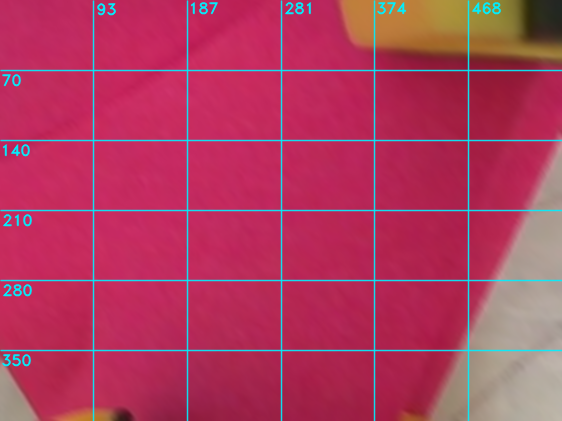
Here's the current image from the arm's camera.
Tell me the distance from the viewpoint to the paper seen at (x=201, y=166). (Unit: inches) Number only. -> 3.6
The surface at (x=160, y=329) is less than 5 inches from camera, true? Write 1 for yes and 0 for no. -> 1
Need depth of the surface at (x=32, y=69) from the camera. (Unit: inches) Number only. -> 4.2
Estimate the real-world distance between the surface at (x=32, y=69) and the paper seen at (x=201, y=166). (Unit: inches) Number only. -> 1.3
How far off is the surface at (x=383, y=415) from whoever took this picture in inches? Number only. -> 3.2
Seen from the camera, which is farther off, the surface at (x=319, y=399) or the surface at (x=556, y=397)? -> surface at (x=556, y=397)
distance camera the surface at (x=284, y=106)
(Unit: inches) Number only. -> 3.3
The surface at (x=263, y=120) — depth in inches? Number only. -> 3.4
